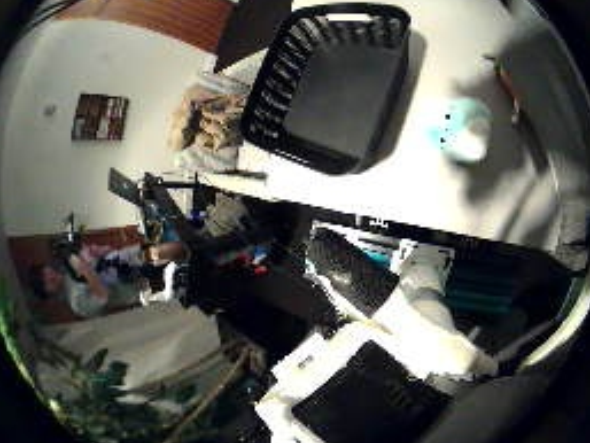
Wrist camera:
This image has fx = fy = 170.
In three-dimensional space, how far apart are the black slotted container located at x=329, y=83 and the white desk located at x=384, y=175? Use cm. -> 26.7 cm
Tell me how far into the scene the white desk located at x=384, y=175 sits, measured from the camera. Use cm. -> 33.2 cm
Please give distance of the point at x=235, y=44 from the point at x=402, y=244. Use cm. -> 290.3 cm
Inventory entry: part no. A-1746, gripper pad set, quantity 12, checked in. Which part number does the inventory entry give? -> The part number given is A-1746.
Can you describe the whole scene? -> A wide, tilted view of a room shows a pale tabletop holding a dark basket and a small light-coloured object. White and black gripper parts reach in from the bottom, and a plant sits in the lower left. Further back on the left are a pale wall, some dark equipment and what looks like a person.
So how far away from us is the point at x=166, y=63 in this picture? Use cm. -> 131.4 cm
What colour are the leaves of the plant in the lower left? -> Dark green.
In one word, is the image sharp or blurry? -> Blurry
